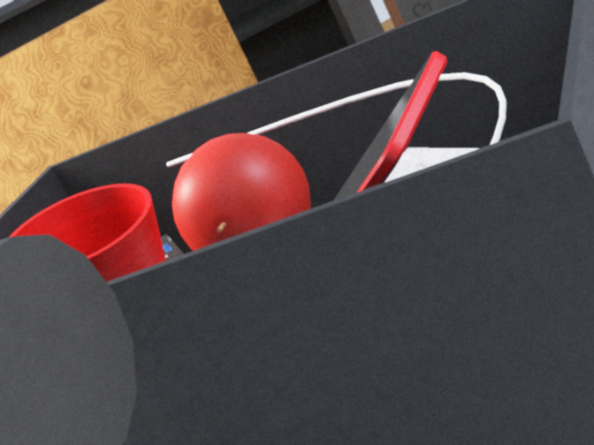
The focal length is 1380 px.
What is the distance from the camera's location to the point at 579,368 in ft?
1.993

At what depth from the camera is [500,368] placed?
616 mm

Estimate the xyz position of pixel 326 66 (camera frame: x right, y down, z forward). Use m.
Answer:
(0.019, -0.101, 0.889)

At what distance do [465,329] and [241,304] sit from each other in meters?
0.103

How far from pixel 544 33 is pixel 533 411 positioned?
0.308 m

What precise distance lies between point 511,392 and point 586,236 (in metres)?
0.085

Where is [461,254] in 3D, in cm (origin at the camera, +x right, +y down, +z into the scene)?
(7.2, 1.4, 59.7)

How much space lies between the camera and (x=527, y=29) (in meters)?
0.850

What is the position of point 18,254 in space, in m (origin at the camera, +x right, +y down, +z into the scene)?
(-0.104, 0.012, 0.515)

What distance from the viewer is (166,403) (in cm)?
66.3

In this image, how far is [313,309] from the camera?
62.4 cm

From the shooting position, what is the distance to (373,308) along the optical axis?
61.8 centimetres

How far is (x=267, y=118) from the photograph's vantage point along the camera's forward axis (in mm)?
913

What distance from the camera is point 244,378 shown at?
0.648 meters

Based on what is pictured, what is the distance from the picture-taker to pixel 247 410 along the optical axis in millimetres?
655
